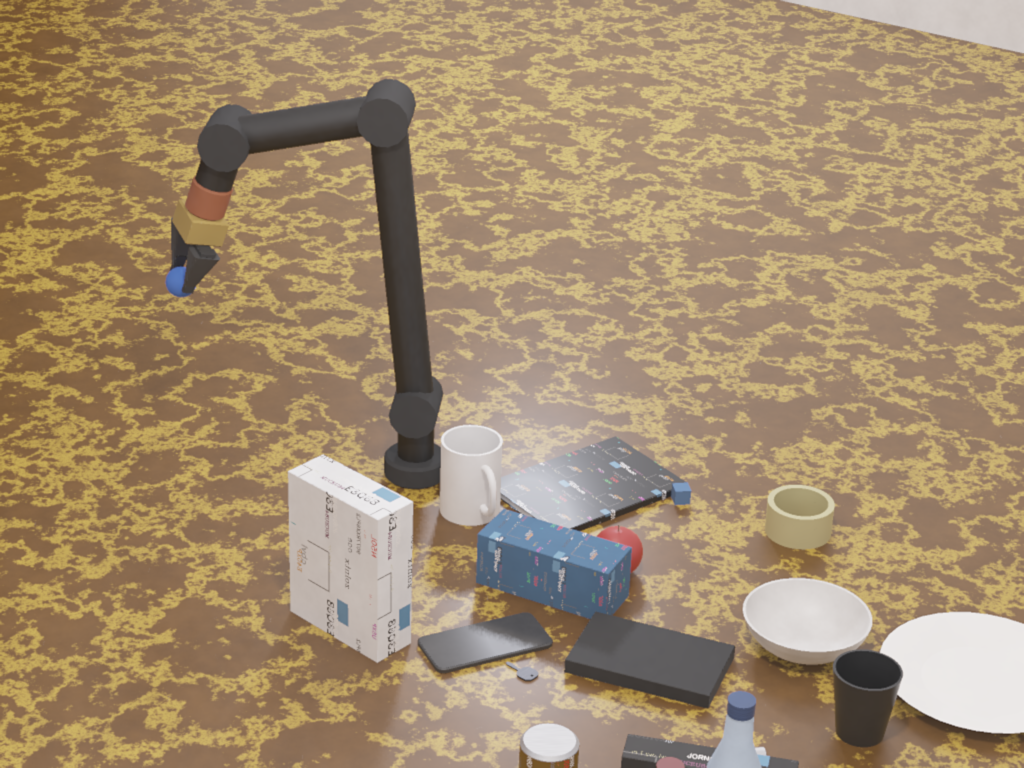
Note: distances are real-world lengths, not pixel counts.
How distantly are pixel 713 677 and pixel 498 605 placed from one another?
0.32 m

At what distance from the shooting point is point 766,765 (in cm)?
249.0

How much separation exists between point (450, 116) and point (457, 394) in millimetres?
1169

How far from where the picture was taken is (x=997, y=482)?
3.15m

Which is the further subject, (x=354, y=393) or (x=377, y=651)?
(x=354, y=393)

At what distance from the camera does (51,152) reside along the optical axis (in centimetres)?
412.6

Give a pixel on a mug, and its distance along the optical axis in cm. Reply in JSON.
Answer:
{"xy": [470, 475], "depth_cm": 296.4}

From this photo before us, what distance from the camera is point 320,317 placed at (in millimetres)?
3550

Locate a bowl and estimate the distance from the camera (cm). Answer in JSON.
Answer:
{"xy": [806, 619], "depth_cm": 281.3}

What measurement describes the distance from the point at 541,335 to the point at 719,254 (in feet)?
1.52

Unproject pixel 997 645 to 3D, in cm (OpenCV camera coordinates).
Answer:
(62.4, 33.6, 277.8)

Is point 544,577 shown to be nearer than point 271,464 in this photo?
Yes

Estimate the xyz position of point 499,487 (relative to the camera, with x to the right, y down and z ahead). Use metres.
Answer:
(-0.017, 0.144, 3.007)

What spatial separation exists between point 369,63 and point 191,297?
3.855ft

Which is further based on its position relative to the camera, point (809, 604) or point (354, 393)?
point (354, 393)

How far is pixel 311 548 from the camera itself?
2.72 m

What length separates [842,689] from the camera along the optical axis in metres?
2.56

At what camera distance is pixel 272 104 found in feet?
14.39

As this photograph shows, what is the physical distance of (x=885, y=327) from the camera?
358.9 centimetres
